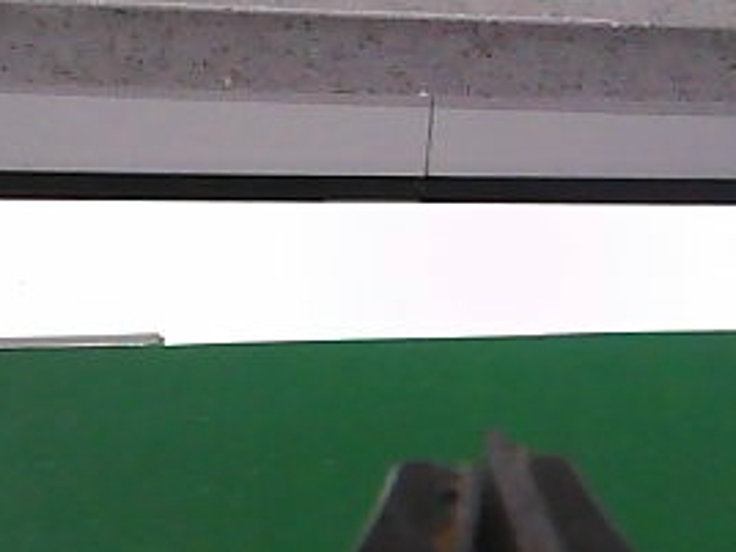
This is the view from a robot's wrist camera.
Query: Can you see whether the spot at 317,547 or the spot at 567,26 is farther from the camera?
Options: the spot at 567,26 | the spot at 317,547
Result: the spot at 567,26
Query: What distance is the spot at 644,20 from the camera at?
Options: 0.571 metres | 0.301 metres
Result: 0.571 metres
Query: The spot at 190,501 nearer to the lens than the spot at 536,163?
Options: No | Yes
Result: Yes
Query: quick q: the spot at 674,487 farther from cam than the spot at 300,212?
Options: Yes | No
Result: No
